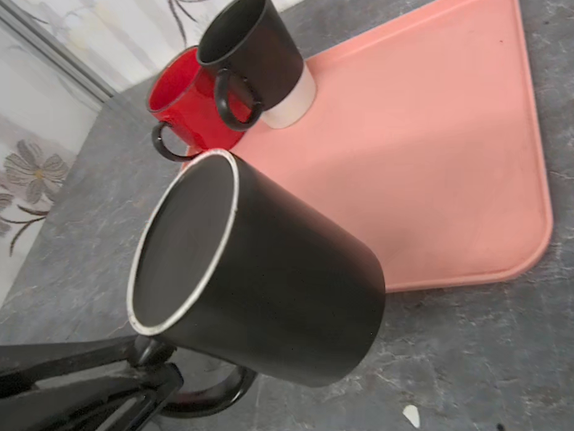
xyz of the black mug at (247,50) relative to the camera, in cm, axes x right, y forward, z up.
(-4.9, 37.3, 14.8)
